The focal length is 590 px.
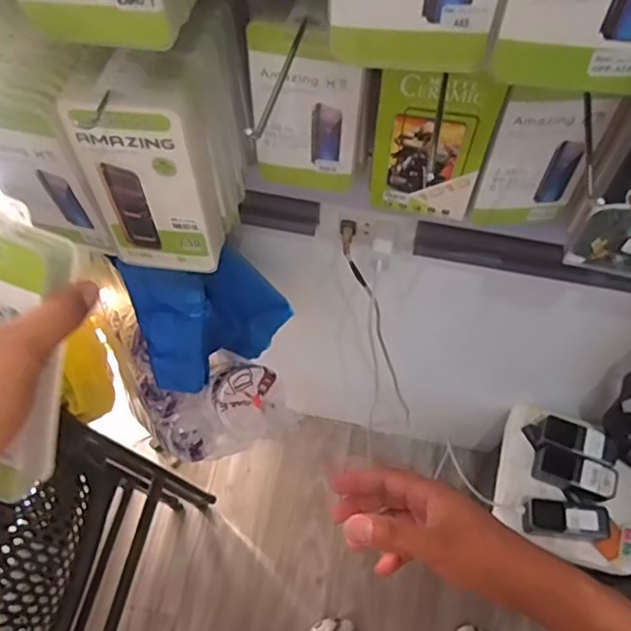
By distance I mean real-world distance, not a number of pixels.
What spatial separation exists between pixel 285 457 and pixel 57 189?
105.6cm

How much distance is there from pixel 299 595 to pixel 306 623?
5.5 centimetres

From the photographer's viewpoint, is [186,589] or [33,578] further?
[186,589]

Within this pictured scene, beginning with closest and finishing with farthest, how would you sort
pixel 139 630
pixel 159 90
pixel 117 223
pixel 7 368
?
pixel 7 368
pixel 159 90
pixel 117 223
pixel 139 630

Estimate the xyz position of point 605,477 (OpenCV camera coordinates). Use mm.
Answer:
(503, 280, 1021)

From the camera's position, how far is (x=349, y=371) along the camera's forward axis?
3.773 feet

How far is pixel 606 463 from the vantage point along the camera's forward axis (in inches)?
40.72

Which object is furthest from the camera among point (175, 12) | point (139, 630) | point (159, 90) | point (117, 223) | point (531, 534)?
point (139, 630)

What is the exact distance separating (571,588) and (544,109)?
331 millimetres

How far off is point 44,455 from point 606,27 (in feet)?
1.325

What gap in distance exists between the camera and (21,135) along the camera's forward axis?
1.331ft

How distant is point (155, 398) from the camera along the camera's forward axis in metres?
0.779

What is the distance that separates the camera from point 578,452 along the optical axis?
1.041 m

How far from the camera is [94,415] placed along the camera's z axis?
0.865m

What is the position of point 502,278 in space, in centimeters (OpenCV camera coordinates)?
(24.2, -4.8, 76.4)

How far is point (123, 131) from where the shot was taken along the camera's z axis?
0.398 m

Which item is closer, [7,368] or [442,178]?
[7,368]

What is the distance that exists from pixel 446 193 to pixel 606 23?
21.9cm

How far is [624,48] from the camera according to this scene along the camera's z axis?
1.017 ft

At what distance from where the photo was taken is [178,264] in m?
0.509

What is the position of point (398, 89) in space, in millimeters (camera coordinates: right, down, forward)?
(60, -162, 422)

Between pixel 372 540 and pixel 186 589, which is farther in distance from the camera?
pixel 186 589

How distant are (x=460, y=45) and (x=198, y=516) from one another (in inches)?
48.16
